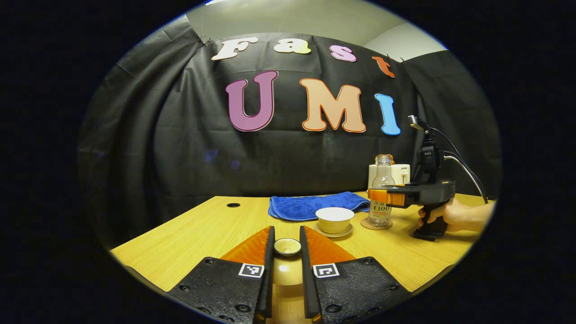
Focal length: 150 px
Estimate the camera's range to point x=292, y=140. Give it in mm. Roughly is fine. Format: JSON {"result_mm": 630}
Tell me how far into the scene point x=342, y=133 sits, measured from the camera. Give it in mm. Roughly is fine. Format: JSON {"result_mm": 639}
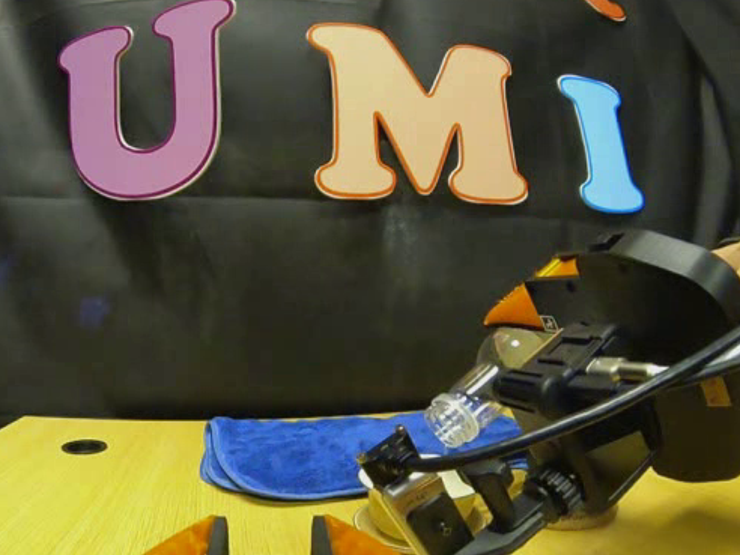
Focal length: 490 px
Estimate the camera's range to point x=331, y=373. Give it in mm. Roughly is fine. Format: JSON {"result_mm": 650}
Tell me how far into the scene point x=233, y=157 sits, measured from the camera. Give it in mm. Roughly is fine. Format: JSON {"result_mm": 612}
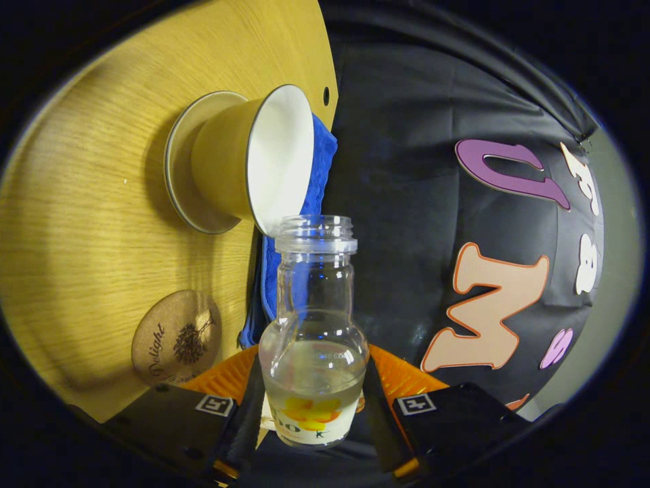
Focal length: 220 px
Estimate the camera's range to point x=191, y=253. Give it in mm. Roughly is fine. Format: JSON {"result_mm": 162}
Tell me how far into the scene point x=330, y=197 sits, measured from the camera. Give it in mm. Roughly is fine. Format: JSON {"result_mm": 505}
